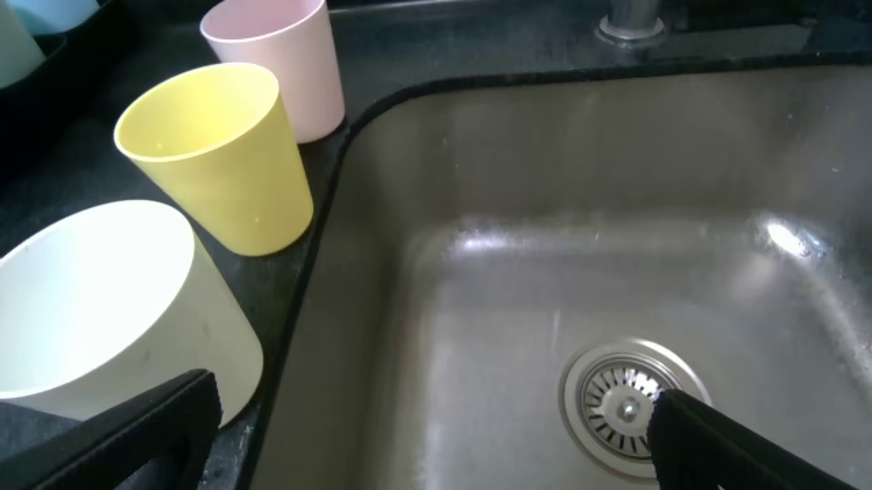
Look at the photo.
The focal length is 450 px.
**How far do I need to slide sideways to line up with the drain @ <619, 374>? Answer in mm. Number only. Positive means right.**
156

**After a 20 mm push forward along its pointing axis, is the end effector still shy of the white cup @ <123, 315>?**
yes

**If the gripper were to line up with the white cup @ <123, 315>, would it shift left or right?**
left

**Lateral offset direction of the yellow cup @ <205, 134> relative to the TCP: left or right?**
left

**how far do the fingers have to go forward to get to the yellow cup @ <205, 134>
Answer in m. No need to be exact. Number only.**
0.17

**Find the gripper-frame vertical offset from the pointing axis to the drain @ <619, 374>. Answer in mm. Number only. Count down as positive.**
205

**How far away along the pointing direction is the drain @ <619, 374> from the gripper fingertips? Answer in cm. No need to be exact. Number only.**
22

